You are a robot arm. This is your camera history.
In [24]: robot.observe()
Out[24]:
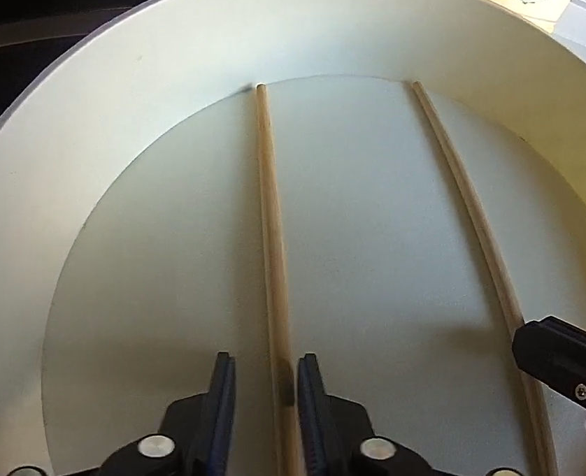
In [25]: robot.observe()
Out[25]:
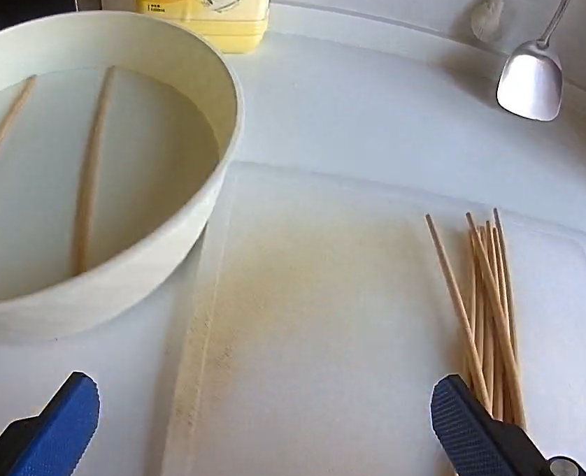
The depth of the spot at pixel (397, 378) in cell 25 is 239 millimeters.
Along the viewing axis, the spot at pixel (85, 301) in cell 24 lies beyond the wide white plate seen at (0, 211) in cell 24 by 33 millimeters.
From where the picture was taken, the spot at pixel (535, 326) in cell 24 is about 129 millimeters away.
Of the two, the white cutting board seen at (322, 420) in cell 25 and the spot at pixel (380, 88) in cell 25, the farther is the spot at pixel (380, 88) in cell 25.
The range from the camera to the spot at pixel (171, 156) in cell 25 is 295 millimeters.
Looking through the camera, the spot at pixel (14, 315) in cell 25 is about 161 millimeters away.
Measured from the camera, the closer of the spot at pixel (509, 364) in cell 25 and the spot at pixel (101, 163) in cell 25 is the spot at pixel (509, 364) in cell 25.
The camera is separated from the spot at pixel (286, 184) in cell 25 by 312 millimeters.
